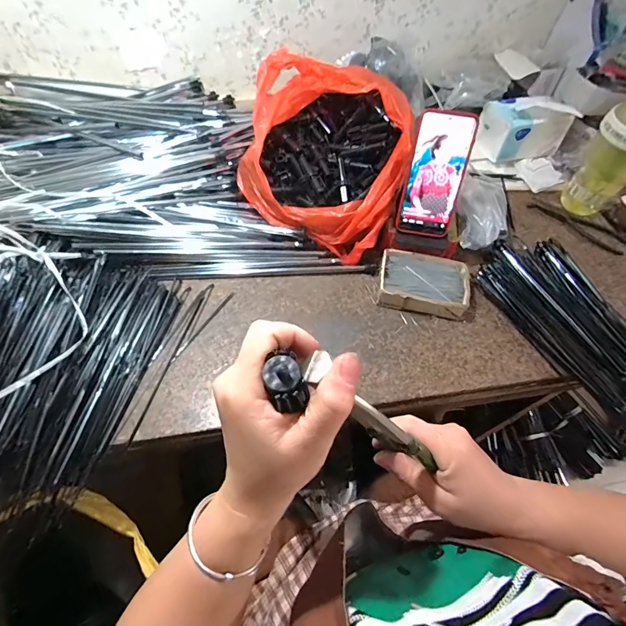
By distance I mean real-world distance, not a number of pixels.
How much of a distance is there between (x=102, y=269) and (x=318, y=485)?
0.884 m

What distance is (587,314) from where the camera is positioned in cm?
54.1

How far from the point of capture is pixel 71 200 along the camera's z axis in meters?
0.540

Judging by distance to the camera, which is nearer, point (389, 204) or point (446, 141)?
point (446, 141)

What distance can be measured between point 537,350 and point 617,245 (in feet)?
0.999

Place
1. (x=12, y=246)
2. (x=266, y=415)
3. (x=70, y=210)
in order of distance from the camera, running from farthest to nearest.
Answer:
(x=70, y=210)
(x=12, y=246)
(x=266, y=415)

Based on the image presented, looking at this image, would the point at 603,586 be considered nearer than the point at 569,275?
Yes

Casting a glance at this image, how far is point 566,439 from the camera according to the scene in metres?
1.151

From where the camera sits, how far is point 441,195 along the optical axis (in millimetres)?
527

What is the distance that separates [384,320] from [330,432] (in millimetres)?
370

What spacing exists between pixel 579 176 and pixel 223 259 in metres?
0.688

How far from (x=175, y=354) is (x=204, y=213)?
24.6cm

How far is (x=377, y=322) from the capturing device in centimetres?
54.0

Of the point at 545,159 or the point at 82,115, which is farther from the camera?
the point at 545,159

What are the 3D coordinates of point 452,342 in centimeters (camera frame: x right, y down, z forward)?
(20.3, 4.2, 52.9)

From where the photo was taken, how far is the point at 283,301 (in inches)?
21.78

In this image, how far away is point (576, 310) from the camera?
1.787ft

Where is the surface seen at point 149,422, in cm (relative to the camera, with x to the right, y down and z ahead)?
(-20.1, 13.4, 44.7)

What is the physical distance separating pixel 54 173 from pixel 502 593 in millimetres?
734

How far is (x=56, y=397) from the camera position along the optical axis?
17.01 inches

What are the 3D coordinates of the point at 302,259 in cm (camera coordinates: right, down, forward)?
(-1.8, -8.7, 59.0)

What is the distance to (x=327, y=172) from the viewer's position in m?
0.575

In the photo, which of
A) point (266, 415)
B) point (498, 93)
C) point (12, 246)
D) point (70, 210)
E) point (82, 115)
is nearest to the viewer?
point (266, 415)
